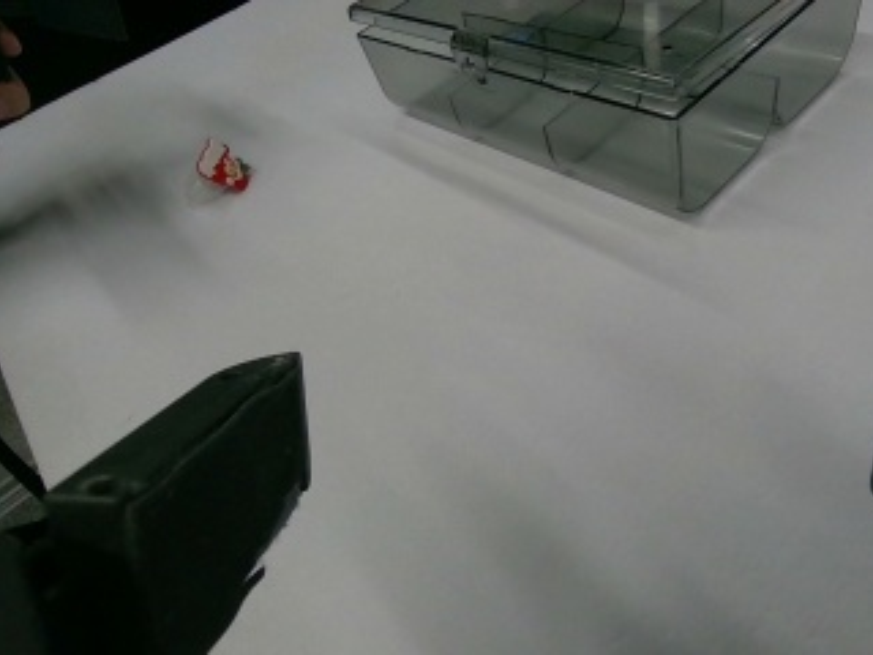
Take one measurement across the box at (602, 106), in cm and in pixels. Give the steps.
Actual size ≈ 18.7 cm
Edges: (399, 106), (803, 106)
Size in pixels = 803 − 399 = 404 px
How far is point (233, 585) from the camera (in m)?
0.064
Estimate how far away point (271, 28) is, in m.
0.454
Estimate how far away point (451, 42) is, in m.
0.232
